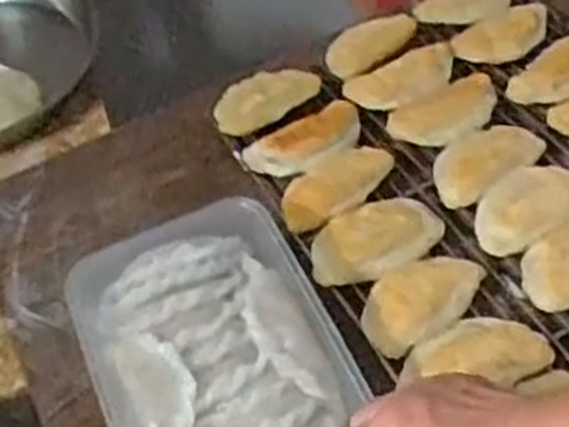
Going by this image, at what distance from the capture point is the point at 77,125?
113.6 cm

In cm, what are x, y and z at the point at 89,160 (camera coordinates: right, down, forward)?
(-16.0, -4.4, 76.7)

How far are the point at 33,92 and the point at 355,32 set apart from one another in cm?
52.1

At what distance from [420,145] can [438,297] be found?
0.156 metres

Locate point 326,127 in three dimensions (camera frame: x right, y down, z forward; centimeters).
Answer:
(3.5, -7.1, 75.8)

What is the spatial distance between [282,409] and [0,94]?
29.64 inches

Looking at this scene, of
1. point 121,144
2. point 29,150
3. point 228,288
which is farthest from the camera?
point 29,150

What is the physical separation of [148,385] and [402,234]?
0.213 meters

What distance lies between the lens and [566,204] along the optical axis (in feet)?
2.226

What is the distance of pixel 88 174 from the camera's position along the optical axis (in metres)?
0.768

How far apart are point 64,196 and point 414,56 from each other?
1.035 feet

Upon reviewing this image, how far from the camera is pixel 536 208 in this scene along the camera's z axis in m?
0.678

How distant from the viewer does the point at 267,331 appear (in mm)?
582

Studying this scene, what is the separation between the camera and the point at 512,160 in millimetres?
714

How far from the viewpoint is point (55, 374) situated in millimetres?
672

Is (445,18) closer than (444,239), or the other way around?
(444,239)

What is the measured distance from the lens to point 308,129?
0.758 m

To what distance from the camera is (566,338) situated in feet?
2.026

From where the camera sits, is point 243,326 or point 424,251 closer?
point 243,326

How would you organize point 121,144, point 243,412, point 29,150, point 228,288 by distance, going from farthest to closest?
point 29,150 → point 121,144 → point 228,288 → point 243,412

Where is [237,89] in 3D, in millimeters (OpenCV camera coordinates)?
(-39, -103, 765)

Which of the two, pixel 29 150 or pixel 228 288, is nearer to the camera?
pixel 228 288

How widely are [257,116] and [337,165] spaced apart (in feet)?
0.304
